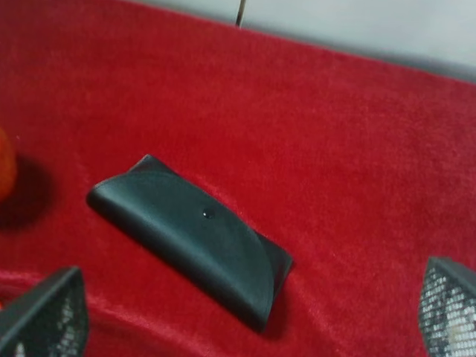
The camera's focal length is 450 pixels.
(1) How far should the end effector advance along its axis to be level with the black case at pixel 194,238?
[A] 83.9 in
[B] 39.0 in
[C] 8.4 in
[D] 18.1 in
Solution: [C]
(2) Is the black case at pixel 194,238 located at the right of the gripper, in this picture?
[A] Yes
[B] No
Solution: [B]
